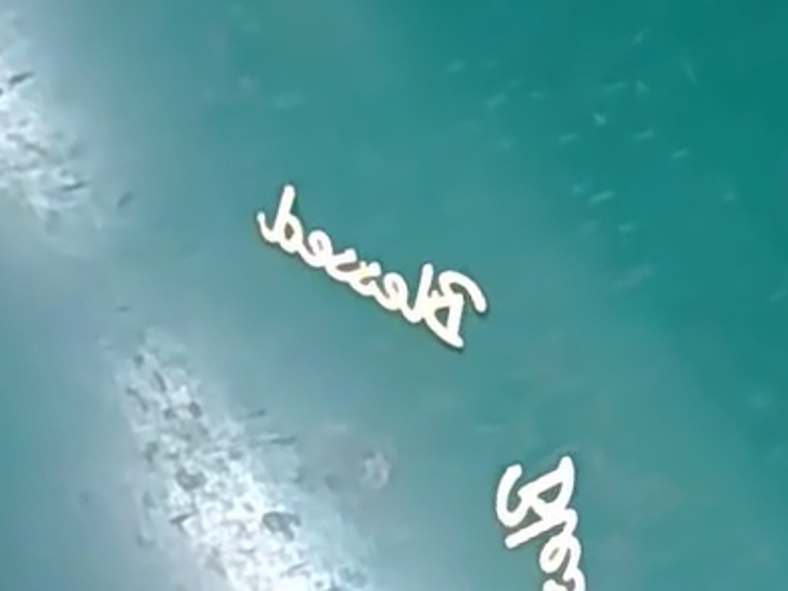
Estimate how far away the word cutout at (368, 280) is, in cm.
33.1
